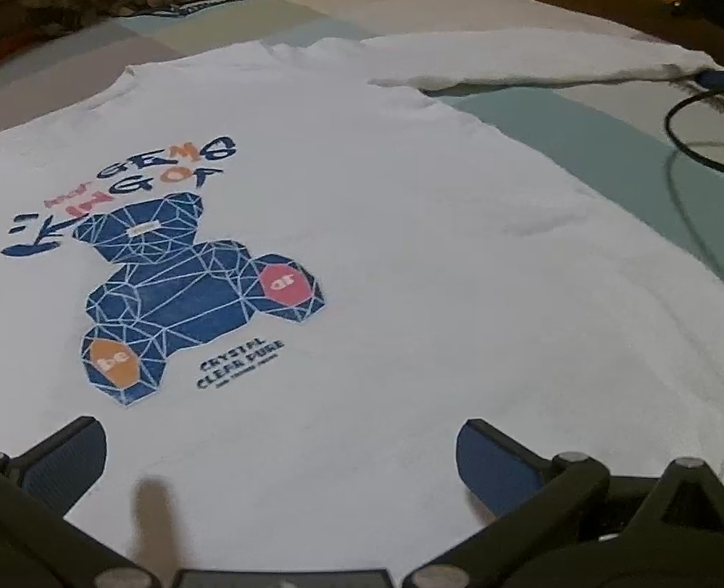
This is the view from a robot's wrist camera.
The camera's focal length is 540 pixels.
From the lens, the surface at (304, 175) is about 29 centimetres away.
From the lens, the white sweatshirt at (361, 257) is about 24 centimetres away.
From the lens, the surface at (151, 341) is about 20 centimetres away.
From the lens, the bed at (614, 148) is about 33 centimetres away.
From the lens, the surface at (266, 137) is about 32 centimetres away.
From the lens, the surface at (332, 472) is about 17 centimetres away.
